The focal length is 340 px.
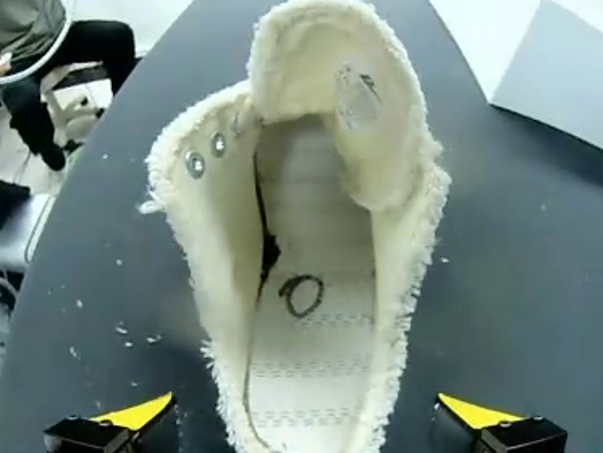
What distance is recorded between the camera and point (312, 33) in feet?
0.371

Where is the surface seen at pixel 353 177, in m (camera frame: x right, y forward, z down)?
(0.024, 0.161, -0.024)

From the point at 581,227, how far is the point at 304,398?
0.278 meters

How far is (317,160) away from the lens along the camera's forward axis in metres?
0.237

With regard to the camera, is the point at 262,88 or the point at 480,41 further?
the point at 480,41

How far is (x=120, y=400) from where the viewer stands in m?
0.148

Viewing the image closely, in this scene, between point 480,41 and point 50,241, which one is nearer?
point 50,241

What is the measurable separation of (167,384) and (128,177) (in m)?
0.152

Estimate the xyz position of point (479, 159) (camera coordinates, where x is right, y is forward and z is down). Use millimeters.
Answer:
(148, 258, -62)

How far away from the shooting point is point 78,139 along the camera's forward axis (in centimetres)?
126.8

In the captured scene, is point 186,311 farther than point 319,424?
Yes

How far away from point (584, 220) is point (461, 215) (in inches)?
5.76

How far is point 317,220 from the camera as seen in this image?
203 mm

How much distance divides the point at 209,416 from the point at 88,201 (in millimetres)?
176

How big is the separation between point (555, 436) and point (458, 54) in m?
0.432

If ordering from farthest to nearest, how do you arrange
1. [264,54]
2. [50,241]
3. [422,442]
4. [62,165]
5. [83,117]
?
[83,117] > [62,165] > [50,241] > [422,442] > [264,54]

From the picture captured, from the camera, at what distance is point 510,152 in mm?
269

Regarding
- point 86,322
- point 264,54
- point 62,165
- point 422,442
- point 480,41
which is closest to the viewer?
point 264,54

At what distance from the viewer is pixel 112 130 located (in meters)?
0.261

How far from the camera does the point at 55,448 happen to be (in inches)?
2.15

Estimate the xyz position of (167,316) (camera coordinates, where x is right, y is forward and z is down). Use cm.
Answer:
(-7.5, 17.6, 4.8)

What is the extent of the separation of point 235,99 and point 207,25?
1.071 ft

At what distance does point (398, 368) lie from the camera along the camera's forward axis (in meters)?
0.116
